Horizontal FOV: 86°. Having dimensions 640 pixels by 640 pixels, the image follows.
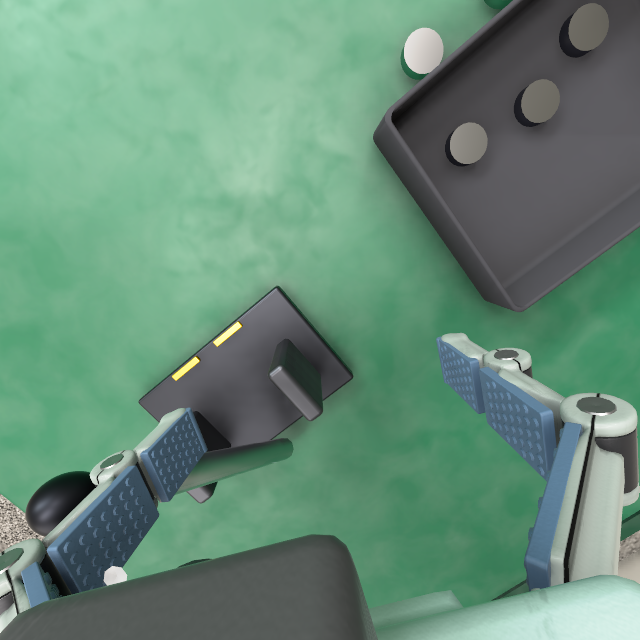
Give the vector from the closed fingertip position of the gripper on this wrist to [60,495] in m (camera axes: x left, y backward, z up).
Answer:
(0.086, 0.049, -0.024)

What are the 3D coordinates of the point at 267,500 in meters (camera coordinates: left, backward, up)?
(0.055, -0.356, -0.190)

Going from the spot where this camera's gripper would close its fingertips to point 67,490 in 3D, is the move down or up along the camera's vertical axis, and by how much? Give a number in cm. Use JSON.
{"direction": "down", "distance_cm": 2.3}

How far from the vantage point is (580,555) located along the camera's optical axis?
0.063m

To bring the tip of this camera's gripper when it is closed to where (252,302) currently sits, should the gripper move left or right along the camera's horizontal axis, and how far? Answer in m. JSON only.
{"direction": "left", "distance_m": 0.056}

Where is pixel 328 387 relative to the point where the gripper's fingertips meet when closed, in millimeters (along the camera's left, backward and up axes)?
(-13, -145, -24)

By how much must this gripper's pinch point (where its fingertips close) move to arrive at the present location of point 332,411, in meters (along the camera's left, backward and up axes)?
(-0.018, -0.166, -0.052)

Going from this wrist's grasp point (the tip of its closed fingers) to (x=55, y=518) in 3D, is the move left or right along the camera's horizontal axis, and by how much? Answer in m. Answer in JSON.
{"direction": "left", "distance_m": 0.086}

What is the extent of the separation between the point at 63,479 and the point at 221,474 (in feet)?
0.302

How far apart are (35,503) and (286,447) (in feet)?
0.614

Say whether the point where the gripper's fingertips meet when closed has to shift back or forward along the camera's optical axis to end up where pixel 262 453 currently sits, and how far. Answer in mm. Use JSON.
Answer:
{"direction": "forward", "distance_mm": 80}

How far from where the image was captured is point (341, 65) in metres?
0.264

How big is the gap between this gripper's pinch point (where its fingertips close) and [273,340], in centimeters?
13.9

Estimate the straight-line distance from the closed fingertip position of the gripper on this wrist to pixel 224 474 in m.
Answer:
0.085

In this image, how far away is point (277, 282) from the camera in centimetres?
30.3

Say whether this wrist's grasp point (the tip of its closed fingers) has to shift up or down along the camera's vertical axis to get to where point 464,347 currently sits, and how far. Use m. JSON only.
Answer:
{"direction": "up", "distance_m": 0.026}

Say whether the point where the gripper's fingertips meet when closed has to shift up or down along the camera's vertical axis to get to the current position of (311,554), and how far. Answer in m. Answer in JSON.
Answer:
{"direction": "up", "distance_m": 0.019}

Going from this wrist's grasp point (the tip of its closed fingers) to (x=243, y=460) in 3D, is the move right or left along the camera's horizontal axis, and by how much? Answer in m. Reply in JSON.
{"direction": "left", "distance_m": 0.045}

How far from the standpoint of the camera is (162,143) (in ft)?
0.897
